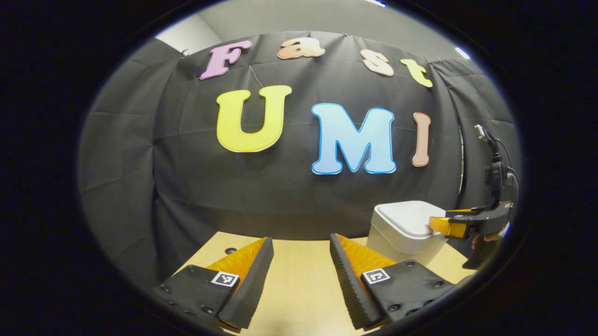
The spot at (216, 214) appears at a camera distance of 24.9 inches.
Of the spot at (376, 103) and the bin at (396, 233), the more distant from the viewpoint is the spot at (376, 103).
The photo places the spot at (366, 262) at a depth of 3.3 inches.
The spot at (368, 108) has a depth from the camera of 23.8 inches.
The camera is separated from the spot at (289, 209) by 25.2 inches.
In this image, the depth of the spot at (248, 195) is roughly 24.7 inches.
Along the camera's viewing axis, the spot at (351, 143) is 23.8 inches out.
